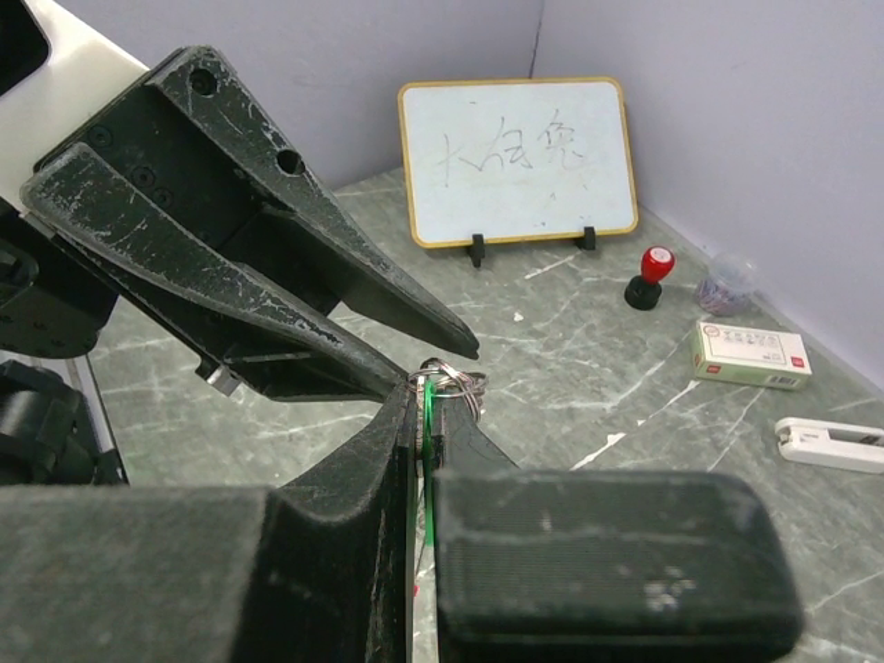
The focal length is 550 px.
**Please check if the whiteboard at pixel column 511, row 159's width goes beyond 9 cm. (Y/N)**
Y

**From end to end, how long is the whiteboard at pixel column 511, row 159? Report lengths in centimetres.**
Roughly 29.9 cm.

